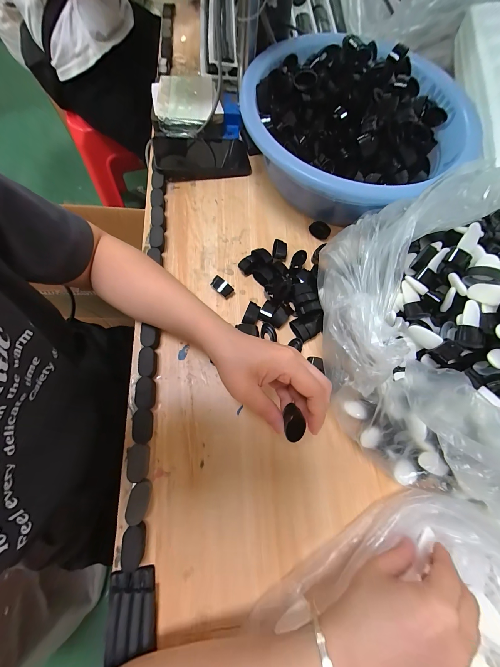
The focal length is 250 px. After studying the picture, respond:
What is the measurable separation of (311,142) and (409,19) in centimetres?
43.0

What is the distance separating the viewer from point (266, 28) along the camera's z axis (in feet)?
1.208

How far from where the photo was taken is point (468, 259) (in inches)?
12.33

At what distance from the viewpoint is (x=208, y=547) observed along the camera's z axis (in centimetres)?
26.1

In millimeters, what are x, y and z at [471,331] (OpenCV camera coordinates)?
(234, -2, 265)

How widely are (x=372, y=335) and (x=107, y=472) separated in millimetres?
400

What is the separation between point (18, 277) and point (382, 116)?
53.9 centimetres

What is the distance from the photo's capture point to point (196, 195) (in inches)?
16.60

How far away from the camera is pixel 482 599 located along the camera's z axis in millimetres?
237

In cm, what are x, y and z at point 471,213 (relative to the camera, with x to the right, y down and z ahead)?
(24.8, -13.4, 28.2)

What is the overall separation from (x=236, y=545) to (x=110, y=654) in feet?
0.435

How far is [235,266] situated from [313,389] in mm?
238

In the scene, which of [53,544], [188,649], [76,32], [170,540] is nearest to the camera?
[188,649]

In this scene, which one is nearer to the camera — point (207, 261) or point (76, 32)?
point (207, 261)

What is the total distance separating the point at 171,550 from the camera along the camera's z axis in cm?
26.1

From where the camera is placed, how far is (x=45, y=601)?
0.585 m

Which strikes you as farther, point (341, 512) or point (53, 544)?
point (53, 544)

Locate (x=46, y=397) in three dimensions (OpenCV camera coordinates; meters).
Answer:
(-0.219, 0.069, 0.270)

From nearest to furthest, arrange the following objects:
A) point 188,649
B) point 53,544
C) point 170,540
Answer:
1. point 188,649
2. point 170,540
3. point 53,544

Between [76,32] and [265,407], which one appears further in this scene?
[76,32]

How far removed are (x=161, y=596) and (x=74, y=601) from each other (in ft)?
2.323

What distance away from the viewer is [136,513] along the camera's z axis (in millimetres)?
256

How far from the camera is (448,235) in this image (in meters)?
0.363
